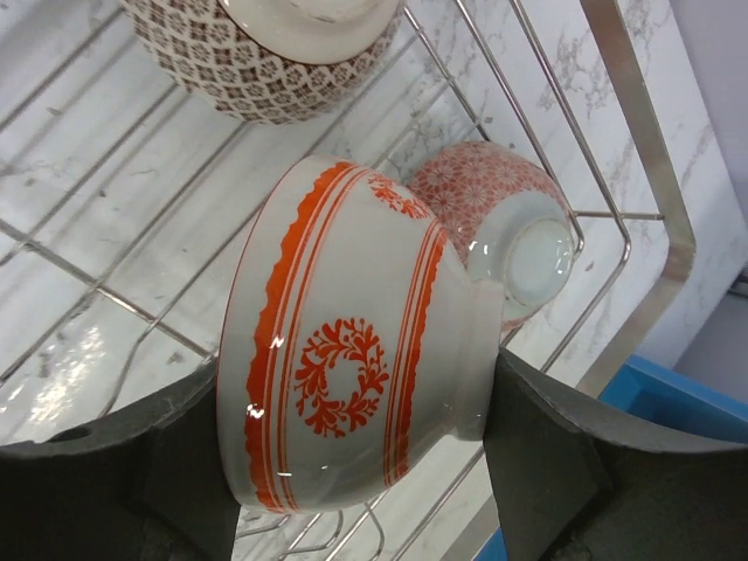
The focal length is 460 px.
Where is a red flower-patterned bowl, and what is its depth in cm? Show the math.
Position in the image: (499, 207)
Edges: (455, 144), (556, 295)
Apparent span = √((556 − 455)² + (295 − 144)²) = 182 px
True span ≈ 9.7 cm
Depth = focal length × true span / apparent span = 460 × 9.7 / 182 = 24.5 cm
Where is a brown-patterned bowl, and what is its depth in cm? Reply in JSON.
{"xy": [269, 61], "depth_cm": 15.8}
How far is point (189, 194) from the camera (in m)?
0.23
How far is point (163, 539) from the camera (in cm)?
7.5
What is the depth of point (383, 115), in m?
0.26
